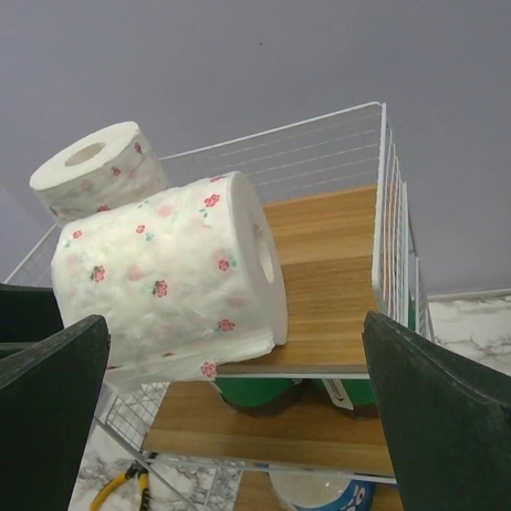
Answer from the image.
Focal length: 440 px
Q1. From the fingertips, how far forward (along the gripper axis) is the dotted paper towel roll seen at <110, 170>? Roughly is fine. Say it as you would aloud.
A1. eight inches

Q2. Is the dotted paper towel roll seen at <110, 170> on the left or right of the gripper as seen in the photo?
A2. left

